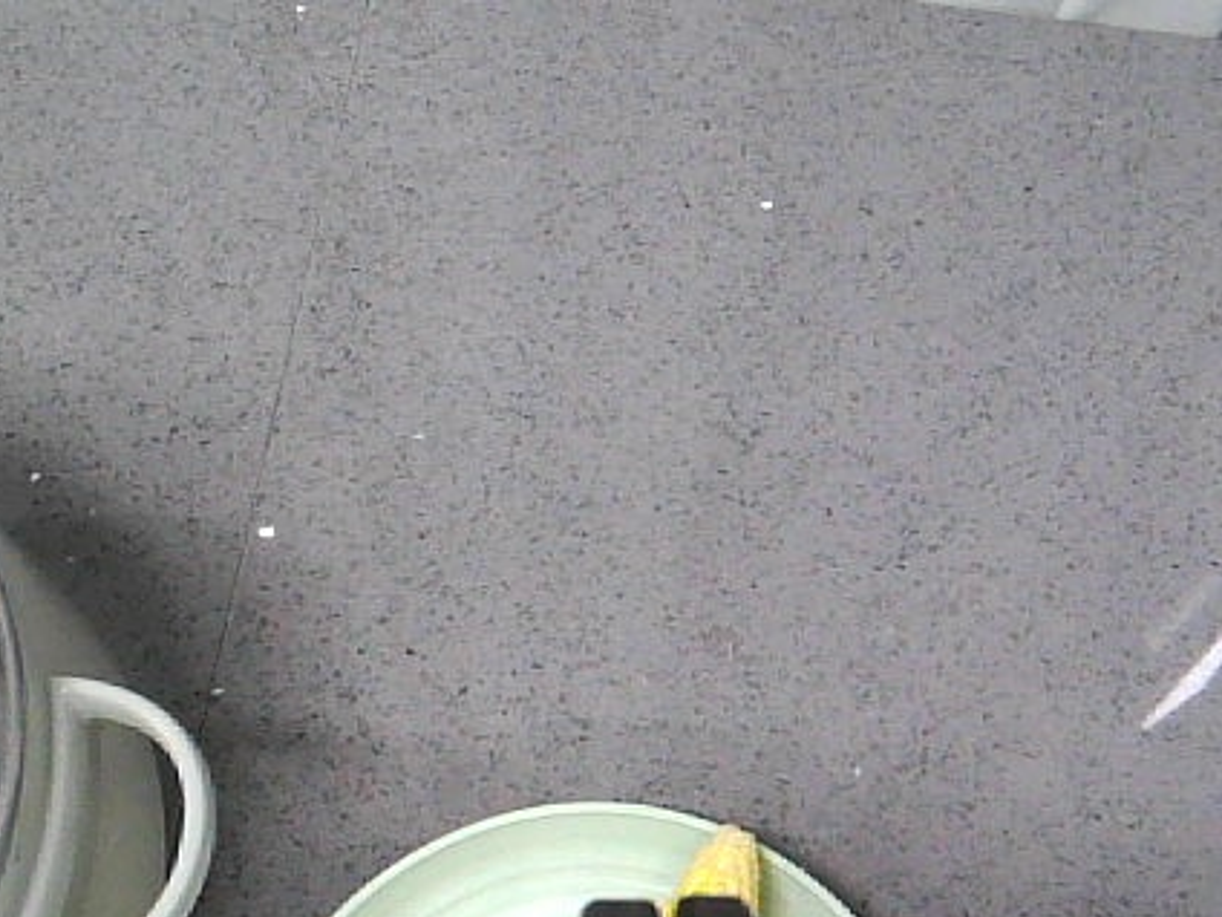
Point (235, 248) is zero centimetres above the counter.
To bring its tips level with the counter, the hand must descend thirty-one centimetres.
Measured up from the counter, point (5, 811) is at fourteen centimetres.
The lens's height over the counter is forty-three centimetres.
